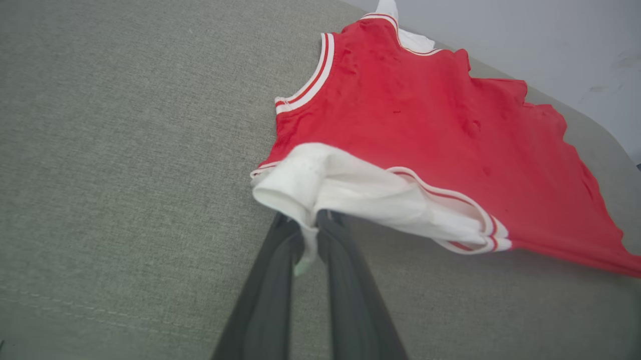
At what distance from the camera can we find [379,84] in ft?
0.896

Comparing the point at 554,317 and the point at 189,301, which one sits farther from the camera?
the point at 554,317

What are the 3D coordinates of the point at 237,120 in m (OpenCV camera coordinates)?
(-0.070, -0.043, 0.211)

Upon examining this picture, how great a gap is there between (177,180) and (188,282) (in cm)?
7.1

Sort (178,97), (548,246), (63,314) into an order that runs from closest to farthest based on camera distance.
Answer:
(63,314), (178,97), (548,246)

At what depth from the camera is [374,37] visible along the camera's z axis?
308 millimetres

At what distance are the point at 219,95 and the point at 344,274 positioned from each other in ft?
0.671

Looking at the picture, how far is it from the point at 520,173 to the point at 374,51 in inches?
8.67

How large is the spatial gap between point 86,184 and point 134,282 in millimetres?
75

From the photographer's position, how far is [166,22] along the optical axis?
9.94 inches

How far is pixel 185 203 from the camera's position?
0.173 meters

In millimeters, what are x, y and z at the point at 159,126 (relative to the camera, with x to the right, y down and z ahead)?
(-125, -35, 190)

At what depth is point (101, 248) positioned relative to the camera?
5.85 inches

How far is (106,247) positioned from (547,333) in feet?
1.213

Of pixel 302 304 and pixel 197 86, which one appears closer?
pixel 302 304

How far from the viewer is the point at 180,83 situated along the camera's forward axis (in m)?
0.214

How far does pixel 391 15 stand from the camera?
326 mm

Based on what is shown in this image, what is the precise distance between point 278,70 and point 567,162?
38.4 cm

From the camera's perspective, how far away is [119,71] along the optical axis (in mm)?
207

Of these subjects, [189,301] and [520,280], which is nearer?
[189,301]

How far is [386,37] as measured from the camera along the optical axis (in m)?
0.306

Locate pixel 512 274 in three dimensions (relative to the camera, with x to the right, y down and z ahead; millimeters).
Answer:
(184, 100, 226)

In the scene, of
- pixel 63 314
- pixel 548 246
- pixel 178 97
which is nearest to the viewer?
pixel 63 314
